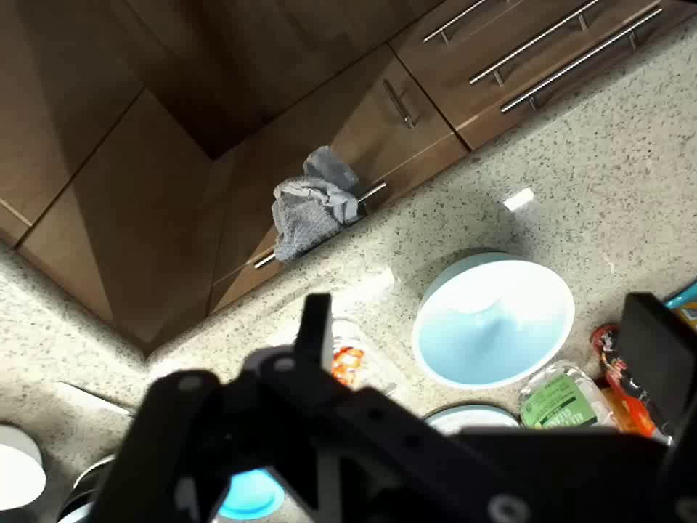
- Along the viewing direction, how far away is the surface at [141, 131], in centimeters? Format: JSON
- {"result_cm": 110.5}
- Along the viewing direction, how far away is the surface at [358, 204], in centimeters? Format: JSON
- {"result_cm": 65.8}
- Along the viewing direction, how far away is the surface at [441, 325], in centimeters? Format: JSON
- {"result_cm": 62.7}
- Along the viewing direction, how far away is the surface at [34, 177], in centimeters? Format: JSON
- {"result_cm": 73.4}
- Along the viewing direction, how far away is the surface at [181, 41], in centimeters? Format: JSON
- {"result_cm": 123.0}
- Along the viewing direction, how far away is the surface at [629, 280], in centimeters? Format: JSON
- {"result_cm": 67.0}
